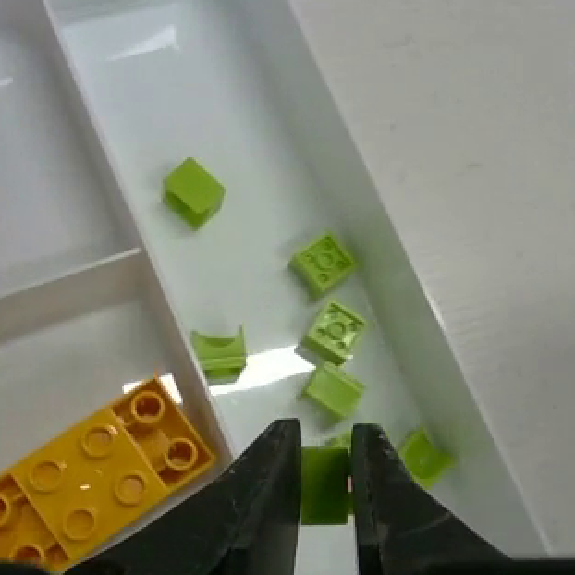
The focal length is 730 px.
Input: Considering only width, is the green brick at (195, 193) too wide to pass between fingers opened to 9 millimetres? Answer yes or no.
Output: yes
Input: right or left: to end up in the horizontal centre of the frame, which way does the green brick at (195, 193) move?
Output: right
